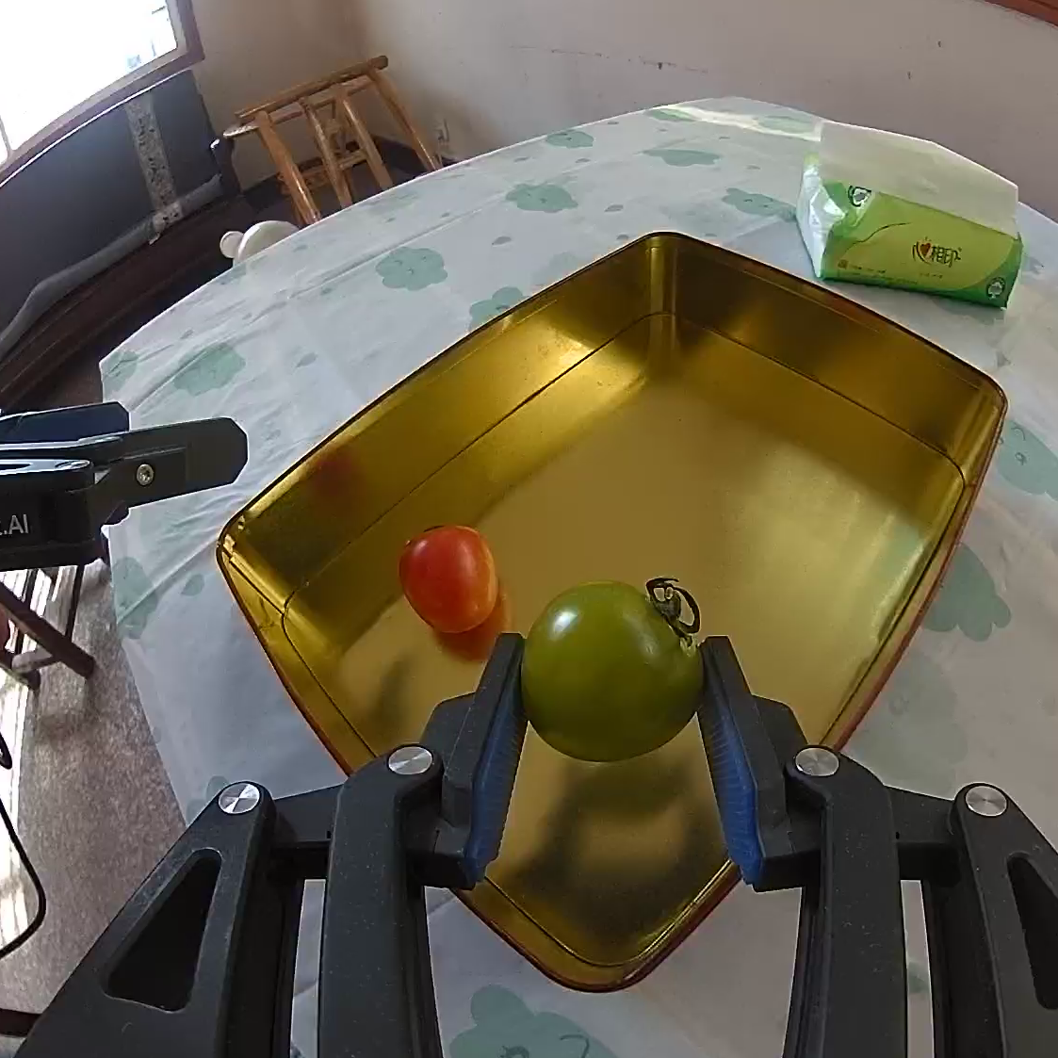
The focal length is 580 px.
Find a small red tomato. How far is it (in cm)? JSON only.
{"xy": [447, 575], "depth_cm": 17.3}
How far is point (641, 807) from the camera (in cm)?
15.3
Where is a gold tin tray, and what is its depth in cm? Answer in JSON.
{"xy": [689, 413], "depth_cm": 24.7}
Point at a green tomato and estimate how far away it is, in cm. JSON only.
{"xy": [610, 676], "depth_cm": 9.7}
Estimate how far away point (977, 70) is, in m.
0.490
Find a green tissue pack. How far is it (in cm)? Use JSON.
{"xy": [892, 208], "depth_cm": 27.1}
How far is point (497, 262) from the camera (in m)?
0.339
